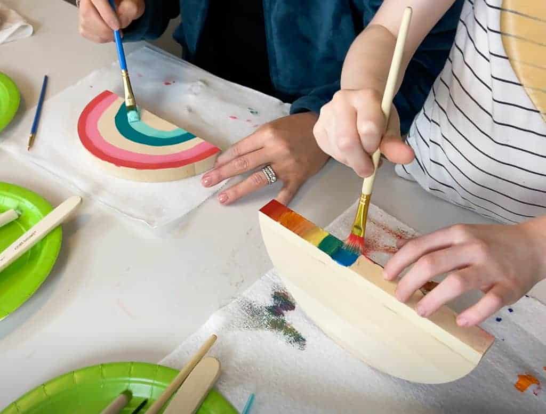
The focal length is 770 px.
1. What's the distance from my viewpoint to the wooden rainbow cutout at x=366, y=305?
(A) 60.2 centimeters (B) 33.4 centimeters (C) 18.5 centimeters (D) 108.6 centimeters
(A) 60.2 centimeters
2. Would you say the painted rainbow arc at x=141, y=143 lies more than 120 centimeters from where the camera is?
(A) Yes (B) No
(B) No
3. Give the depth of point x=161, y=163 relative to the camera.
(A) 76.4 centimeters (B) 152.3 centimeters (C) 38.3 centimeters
(A) 76.4 centimeters
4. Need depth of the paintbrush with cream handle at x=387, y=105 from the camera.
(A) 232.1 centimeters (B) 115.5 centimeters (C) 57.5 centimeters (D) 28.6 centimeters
(C) 57.5 centimeters
